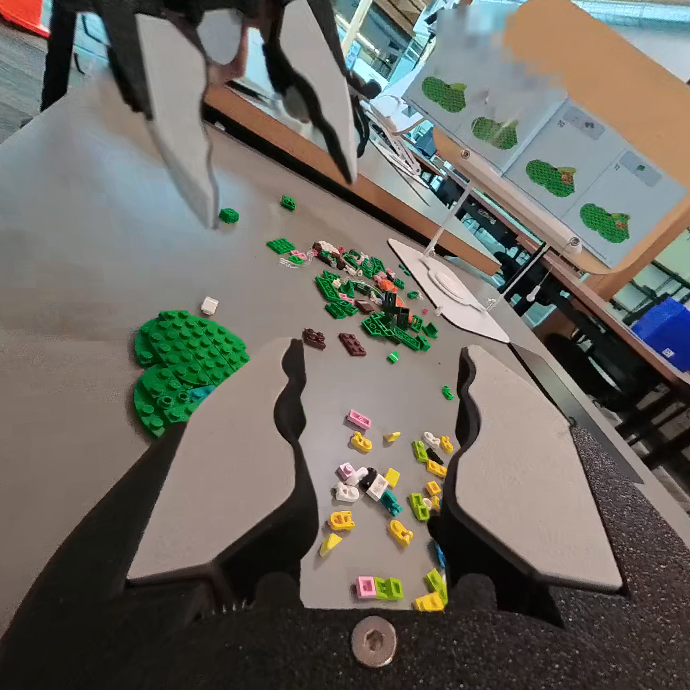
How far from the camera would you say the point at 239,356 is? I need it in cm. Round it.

24 cm

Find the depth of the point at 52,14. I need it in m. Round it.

0.52 m

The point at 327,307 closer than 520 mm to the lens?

Yes

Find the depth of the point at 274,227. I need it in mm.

431 mm

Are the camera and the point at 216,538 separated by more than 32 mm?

Yes

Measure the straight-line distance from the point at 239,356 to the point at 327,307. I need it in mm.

133 mm

